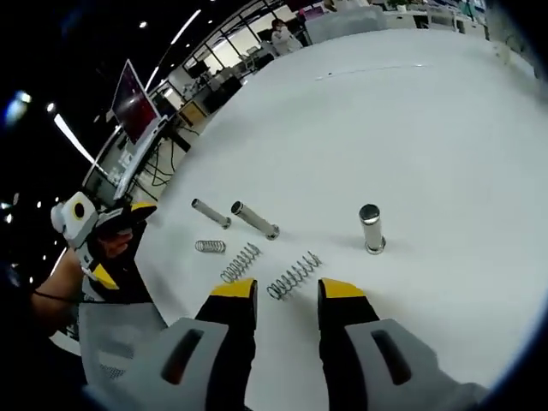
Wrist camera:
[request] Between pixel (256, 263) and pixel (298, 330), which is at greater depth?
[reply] pixel (256, 263)
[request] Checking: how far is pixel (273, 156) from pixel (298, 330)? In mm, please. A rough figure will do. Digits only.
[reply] 226
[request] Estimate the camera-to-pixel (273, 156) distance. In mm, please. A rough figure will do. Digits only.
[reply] 263
